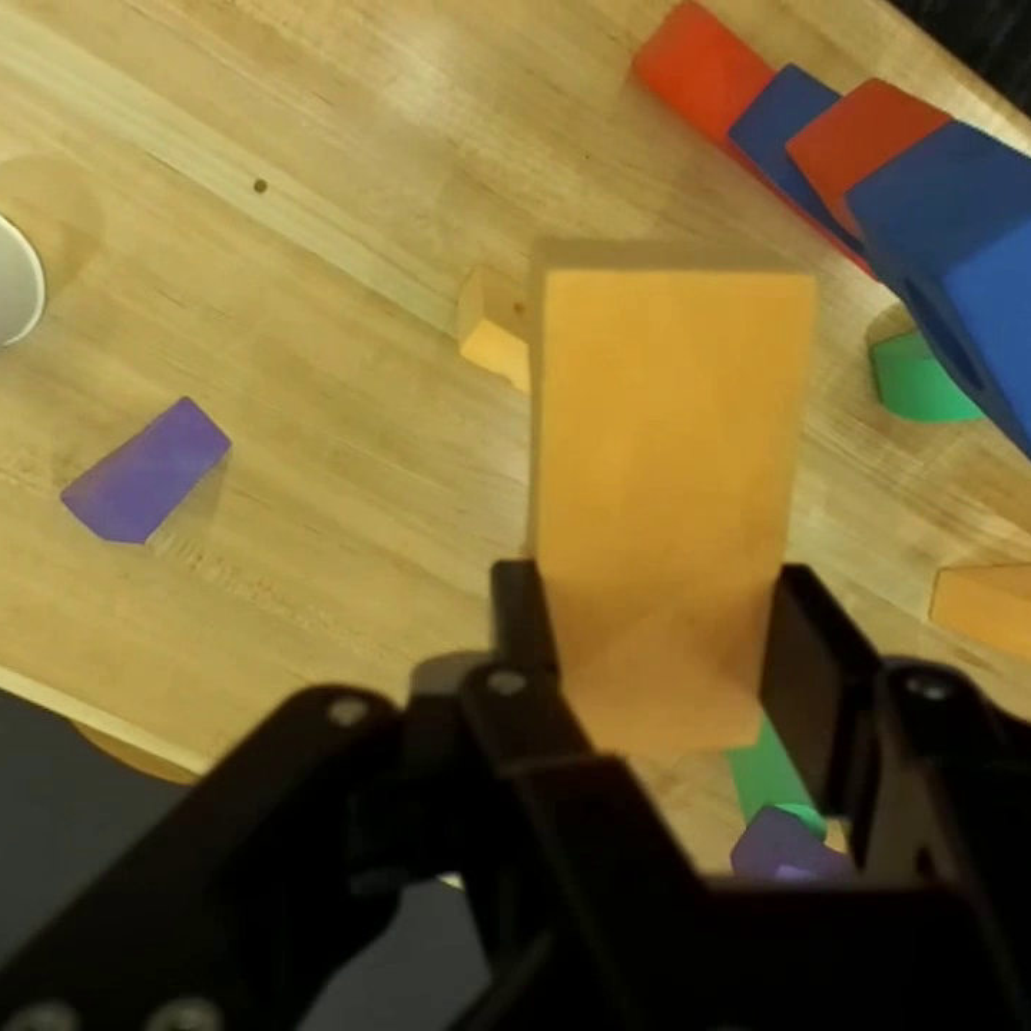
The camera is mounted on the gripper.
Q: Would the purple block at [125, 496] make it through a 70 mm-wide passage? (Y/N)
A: Y
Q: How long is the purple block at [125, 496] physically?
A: around 90 mm
